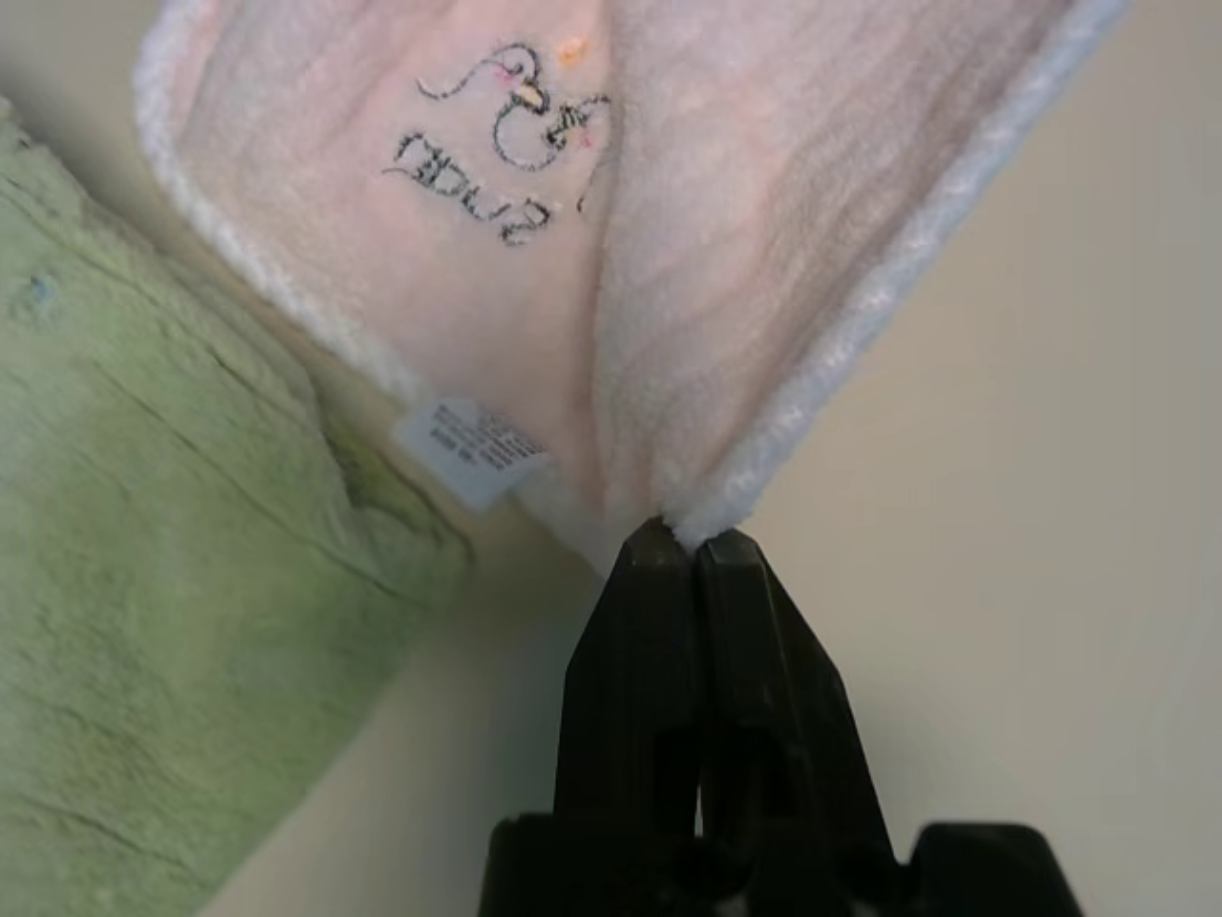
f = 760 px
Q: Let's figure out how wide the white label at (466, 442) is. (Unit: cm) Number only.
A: 1.9
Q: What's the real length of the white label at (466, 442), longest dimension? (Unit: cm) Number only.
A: 2.7
